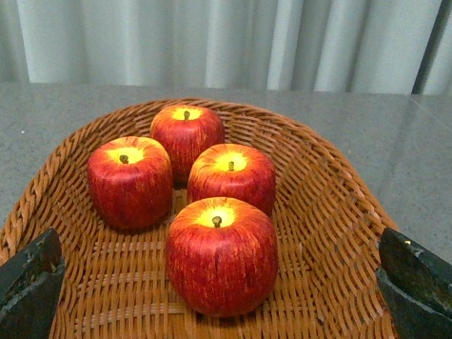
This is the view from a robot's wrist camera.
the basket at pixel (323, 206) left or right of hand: right
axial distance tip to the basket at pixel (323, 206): 15.6 cm
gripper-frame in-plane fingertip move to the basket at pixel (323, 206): right 10.3 cm, then down 11.2 cm
